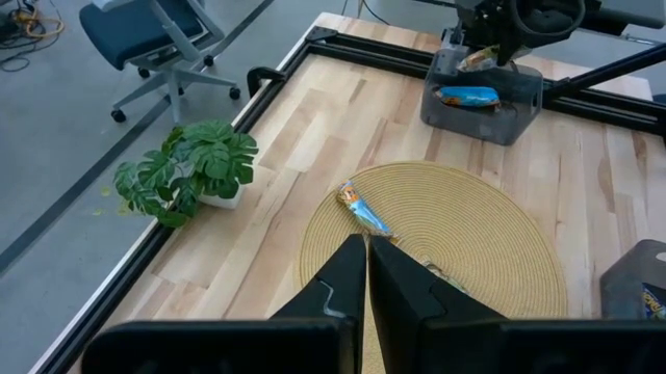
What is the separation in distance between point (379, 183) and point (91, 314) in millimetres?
432

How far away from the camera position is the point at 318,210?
52.0 centimetres

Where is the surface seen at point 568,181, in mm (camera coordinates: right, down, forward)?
(390, -15, 560)

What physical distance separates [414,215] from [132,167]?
40.8 cm

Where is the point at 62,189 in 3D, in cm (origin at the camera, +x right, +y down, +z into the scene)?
(-128.6, -0.2, 157.0)

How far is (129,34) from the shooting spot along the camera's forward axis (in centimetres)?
139.6

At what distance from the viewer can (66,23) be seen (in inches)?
93.67

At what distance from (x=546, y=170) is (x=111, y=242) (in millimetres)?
1580

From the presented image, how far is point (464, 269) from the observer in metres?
0.466

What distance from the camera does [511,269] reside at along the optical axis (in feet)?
1.532

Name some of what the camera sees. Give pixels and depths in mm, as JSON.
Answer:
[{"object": "blue bar", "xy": [465, 98], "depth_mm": 635}]

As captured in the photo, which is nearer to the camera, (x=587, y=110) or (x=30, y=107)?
(x=587, y=110)

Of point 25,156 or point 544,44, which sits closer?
point 544,44

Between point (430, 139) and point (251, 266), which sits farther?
point (430, 139)

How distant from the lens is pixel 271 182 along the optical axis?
0.554m

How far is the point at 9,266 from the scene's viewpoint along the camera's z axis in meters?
1.356

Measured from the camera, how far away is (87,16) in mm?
1454

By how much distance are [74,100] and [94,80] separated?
0.589 feet
